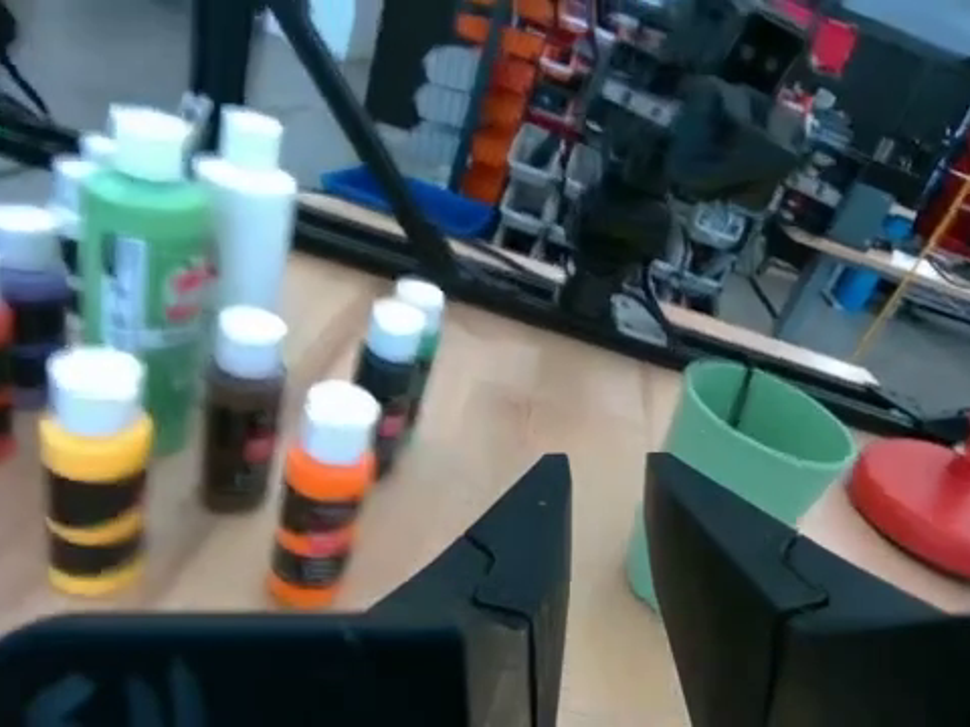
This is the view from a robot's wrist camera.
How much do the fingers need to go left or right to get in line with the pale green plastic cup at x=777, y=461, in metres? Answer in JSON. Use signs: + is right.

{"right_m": 0.091}

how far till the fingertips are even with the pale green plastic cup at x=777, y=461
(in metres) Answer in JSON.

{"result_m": 0.155}

